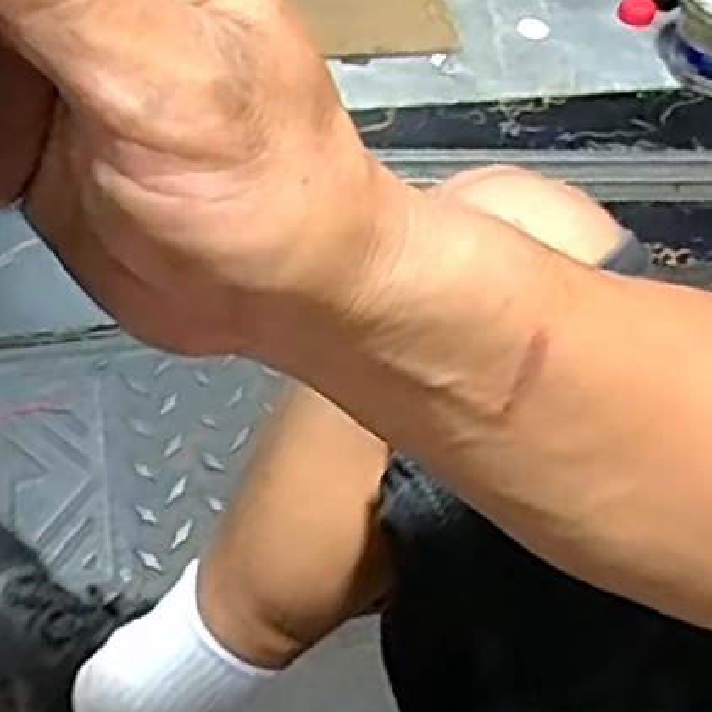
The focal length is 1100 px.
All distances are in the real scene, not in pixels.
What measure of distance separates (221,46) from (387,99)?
1.046 metres

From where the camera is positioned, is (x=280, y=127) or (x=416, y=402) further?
(x=416, y=402)

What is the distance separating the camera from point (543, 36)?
129.8 cm

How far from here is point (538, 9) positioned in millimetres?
1335

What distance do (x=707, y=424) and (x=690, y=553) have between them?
0.048m

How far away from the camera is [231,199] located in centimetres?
19.7

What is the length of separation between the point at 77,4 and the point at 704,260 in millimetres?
1010

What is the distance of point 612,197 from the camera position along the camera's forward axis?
3.766 feet

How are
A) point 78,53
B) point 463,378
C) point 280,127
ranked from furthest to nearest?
1. point 463,378
2. point 280,127
3. point 78,53

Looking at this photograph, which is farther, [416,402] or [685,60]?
[685,60]

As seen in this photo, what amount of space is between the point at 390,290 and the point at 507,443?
2.88 inches

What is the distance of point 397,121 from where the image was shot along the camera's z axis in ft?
3.923

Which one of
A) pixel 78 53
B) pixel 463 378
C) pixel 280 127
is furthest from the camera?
pixel 463 378

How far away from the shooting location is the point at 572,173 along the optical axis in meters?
1.172

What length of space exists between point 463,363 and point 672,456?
8.2 centimetres

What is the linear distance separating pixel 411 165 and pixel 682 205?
0.287 metres

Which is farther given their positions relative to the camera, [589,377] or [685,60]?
[685,60]

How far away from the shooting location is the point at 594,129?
121.6 cm

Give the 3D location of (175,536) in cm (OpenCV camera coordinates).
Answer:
(-14.9, 14.6, 92.5)

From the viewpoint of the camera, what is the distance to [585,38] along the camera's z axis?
1317 millimetres

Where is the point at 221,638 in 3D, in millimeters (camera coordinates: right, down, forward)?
(-77, 160, 650)

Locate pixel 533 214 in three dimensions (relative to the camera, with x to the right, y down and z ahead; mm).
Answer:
(78, -63, 482)

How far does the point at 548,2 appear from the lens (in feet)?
4.443
